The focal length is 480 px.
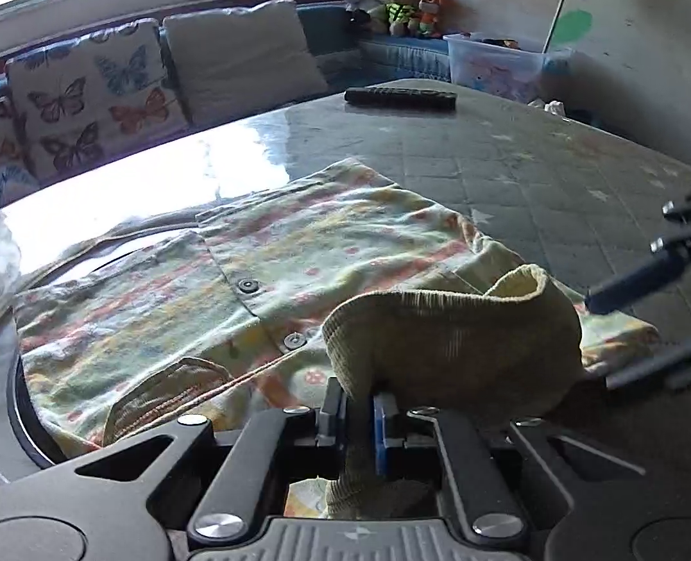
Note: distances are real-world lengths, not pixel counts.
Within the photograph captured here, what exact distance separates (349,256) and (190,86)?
1.660 meters

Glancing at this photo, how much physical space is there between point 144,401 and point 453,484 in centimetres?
21.0

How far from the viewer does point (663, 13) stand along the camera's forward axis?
116.8 cm

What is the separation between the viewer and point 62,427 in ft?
0.730

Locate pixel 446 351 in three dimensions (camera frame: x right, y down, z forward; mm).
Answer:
(35, 24, 159)

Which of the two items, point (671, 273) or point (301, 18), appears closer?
point (671, 273)

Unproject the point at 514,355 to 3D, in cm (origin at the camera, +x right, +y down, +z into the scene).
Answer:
(6.3, 2.8, 17.0)

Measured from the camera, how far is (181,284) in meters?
0.331

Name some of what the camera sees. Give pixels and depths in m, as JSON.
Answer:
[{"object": "dark flat remote", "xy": [400, 97], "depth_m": 0.658}, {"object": "patterned shirt", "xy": [254, 266], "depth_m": 0.346}, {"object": "quilted table", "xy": [549, 157], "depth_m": 0.499}]

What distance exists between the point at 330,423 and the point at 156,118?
1.769m

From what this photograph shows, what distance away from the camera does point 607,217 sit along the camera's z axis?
1.267ft

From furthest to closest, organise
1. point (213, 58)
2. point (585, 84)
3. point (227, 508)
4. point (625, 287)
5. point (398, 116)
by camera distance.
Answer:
point (213, 58) > point (585, 84) > point (398, 116) > point (625, 287) > point (227, 508)

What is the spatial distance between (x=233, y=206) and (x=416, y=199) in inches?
6.30

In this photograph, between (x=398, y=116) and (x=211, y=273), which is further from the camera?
(x=398, y=116)

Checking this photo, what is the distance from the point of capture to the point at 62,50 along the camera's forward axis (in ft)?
4.418

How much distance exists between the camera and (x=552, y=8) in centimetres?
150.0

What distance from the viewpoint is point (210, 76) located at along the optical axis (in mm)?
1713

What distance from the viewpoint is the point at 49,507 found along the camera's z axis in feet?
0.191
